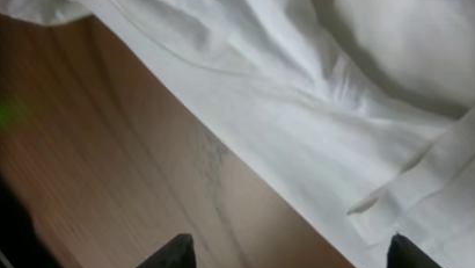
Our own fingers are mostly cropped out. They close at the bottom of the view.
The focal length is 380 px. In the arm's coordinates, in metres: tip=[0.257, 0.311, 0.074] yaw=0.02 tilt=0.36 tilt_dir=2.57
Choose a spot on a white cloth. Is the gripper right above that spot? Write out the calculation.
White cloth: pixel (463, 70)
Spot straight below the gripper: (345, 166)
Offset right in the picture ≈ 0.045 m
Offset up in the picture ≈ 0.044 m
Picture right, in the arm's axes = (cos(yaw), sin(yaw)) = (cos(0.02), sin(0.02)) = (1.000, 0.020)
Picture up, in the arm's axes = (-sin(yaw), cos(yaw)) = (-0.020, 1.000)
Move = offset right * picture right + offset up * picture up = 0.045 * (1.000, 0.020) + 0.044 * (-0.020, 1.000) = (0.044, 0.045) m
Target = tip + move = (0.257, 0.311) + (0.044, 0.045) = (0.301, 0.356) m
Distance to move = sqrt(0.044^2 + 0.045^2) = 0.063 m
Lined up (within 0.02 m)? 0.063 >= 0.02, so no
